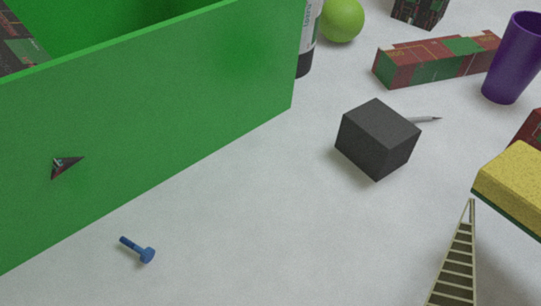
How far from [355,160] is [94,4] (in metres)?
0.39

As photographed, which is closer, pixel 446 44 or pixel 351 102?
pixel 351 102

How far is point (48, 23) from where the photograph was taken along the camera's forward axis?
506mm

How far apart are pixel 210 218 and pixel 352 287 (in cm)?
14.6

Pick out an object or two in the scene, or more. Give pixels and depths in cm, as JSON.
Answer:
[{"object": "cup", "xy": [515, 59], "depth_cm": 51.1}, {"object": "bolt", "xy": [143, 252], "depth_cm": 35.5}, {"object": "box", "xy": [376, 138], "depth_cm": 42.0}]

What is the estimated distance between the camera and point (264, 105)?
478mm

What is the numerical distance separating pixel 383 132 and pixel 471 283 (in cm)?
18.1

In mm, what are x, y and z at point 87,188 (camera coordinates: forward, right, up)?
(358, -159, -31)

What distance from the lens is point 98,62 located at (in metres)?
0.29

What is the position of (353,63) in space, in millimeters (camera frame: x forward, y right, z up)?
(604, 121, 132)

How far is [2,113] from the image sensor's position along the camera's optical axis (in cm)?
26.7

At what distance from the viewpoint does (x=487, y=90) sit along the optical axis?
56.4cm

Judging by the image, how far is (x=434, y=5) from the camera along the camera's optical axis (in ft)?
2.15

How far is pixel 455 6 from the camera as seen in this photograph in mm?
758

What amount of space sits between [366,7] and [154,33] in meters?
0.52

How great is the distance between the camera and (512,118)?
0.54 metres

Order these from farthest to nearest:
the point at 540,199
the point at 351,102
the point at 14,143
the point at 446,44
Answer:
the point at 446,44, the point at 351,102, the point at 540,199, the point at 14,143

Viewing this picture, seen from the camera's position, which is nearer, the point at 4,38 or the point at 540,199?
the point at 540,199
